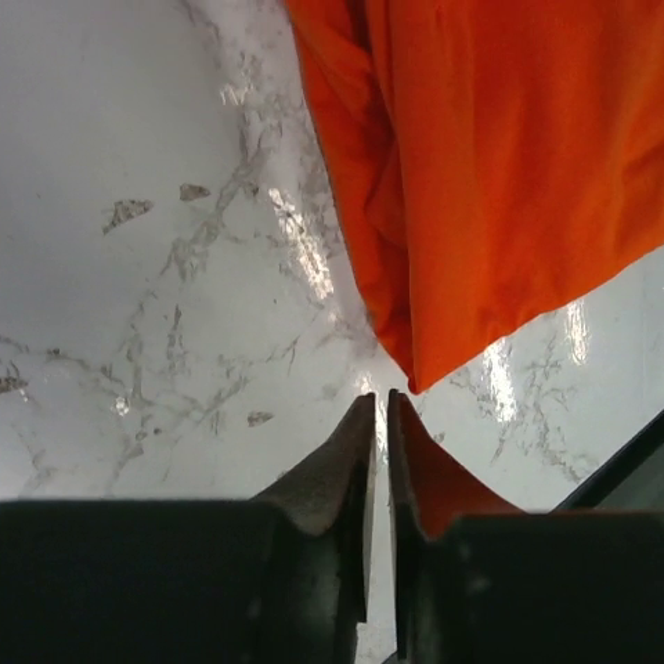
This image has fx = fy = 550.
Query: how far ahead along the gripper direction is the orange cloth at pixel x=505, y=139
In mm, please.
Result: Roughly 93 mm.
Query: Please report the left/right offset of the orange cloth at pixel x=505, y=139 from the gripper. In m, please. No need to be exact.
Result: 0.04 m to the right.
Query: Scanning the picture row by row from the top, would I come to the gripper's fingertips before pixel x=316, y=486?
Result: Yes.
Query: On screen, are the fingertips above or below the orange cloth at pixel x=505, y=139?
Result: Below.
